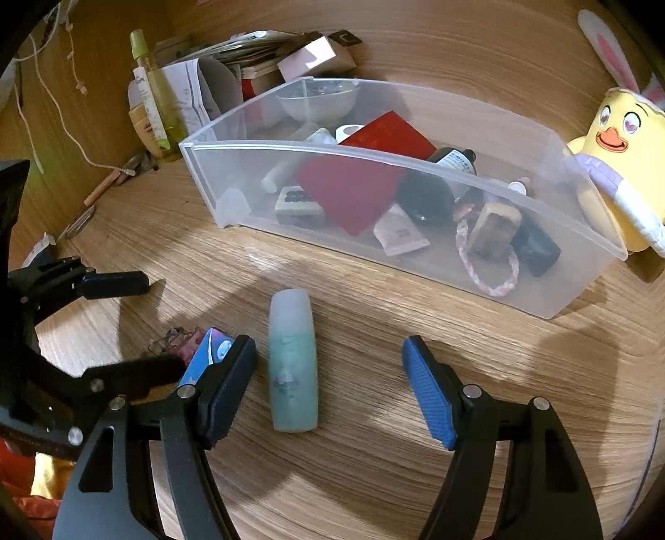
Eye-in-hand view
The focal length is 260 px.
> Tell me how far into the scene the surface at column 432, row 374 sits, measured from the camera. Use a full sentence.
From the viewpoint of this photo, the surface at column 432, row 374 is 8.1 cm away.
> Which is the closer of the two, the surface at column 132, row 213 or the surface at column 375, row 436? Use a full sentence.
Of the two, the surface at column 132, row 213 and the surface at column 375, row 436, the one nearest the camera is the surface at column 375, row 436.
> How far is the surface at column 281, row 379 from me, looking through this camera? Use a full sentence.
The camera's distance to the surface at column 281, row 379 comes out to 10.7 cm.
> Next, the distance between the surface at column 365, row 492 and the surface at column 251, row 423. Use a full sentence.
Going straight from the surface at column 365, row 492 to the surface at column 251, row 423 covers 6.4 cm.
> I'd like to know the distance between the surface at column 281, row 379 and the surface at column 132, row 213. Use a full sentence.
The surface at column 281, row 379 and the surface at column 132, row 213 sit about 27.2 cm from each other.
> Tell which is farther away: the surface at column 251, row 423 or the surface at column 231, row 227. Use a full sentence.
When the surface at column 251, row 423 and the surface at column 231, row 227 are compared by camera distance, the farther is the surface at column 231, row 227.
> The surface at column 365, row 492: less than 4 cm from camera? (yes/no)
No.
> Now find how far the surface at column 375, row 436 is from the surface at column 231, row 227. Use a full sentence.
The estimated distance from the surface at column 375, row 436 to the surface at column 231, row 227 is 17.5 cm.
